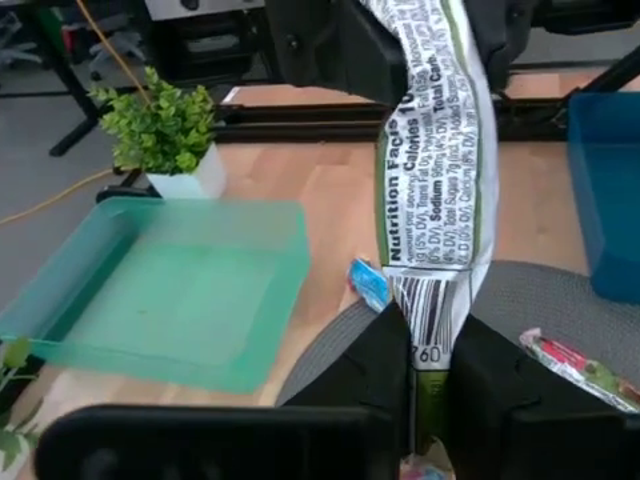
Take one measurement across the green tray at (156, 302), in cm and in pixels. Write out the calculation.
Real span ≈ 26.0 cm
Opposite edges: (45, 264), (293, 302)
Span in the image = sqrt((293 - 45)^2 + (302 - 264)^2) = 251 px
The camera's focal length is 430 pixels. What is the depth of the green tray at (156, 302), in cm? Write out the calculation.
Distance = focal length * real span / span in the image = 430 * 26.0 / 251 = 44.5 cm
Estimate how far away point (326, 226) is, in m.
0.509
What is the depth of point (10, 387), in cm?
40.3
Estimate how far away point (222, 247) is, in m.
0.508
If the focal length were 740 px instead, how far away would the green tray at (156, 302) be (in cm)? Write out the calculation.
Distance = focal length * real span / span in the image = 740 * 26.0 / 251 = 76.7 cm
